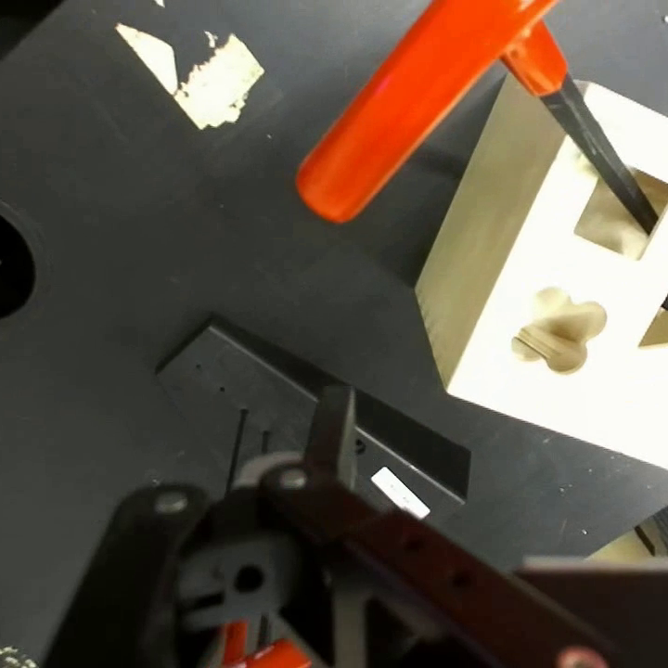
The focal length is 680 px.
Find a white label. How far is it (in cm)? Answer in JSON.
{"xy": [384, 479], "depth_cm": 43.2}
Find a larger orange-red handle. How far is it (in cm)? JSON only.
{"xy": [470, 31], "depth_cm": 14.8}
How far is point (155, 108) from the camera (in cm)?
37.3
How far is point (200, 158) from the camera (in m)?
0.385
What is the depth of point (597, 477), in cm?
50.1
